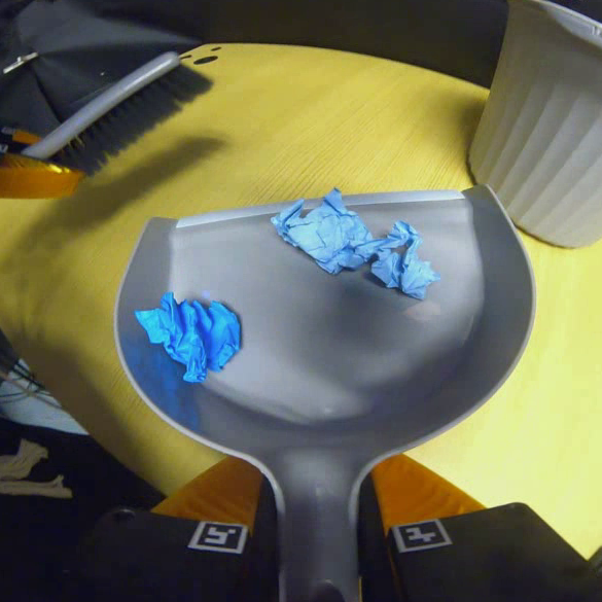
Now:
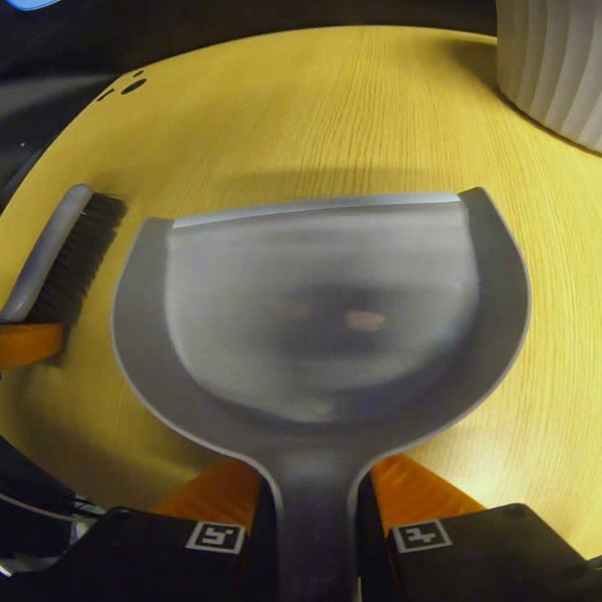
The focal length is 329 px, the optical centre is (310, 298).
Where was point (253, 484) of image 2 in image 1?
on the gripper
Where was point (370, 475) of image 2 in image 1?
on the gripper
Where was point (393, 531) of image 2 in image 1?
on the gripper
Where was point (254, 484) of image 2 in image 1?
on the gripper
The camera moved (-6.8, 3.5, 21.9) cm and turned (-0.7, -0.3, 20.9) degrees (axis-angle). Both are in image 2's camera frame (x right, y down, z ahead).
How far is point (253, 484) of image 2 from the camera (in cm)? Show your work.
Same point in image 1: it moves with the camera, so can't triangulate
Estimated depth ≈ 9.8 cm
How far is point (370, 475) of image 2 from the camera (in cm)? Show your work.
Same point in image 1: it moves with the camera, so can't triangulate
Estimated depth ≈ 10.2 cm
